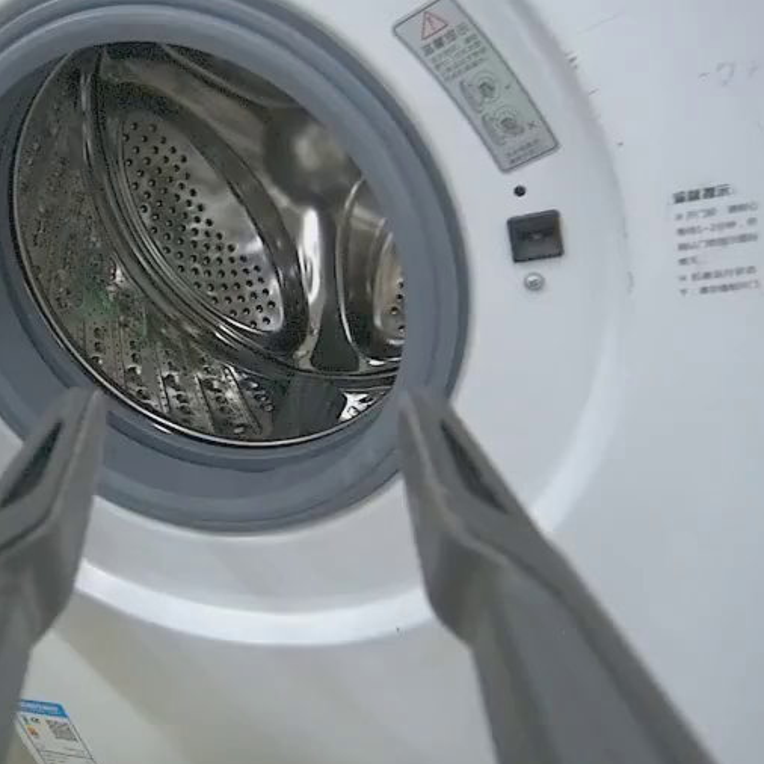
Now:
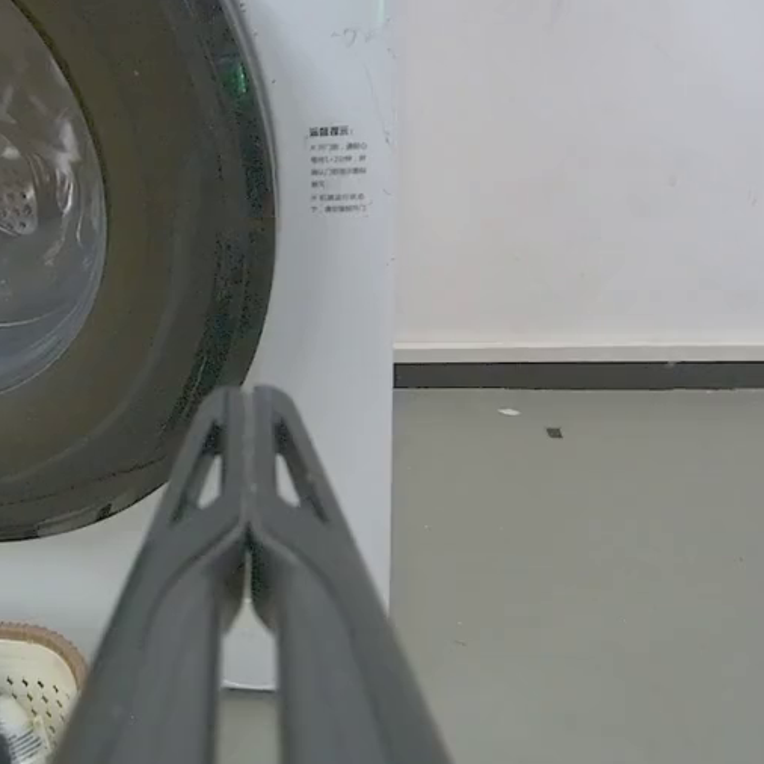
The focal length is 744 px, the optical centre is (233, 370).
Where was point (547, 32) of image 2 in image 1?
out of view
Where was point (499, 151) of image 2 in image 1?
out of view
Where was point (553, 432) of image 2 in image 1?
out of view
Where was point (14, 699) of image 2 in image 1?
out of view
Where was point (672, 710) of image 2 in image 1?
out of view
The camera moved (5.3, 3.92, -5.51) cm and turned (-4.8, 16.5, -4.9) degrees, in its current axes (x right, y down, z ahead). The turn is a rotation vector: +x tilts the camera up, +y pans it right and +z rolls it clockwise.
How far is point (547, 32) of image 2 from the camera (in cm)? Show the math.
Same point in image 1: out of view, so can't triangulate
Depth ≈ 78.8 cm
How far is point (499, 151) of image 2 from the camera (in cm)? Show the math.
Same point in image 1: out of view, so can't triangulate
Depth ≈ 85.9 cm
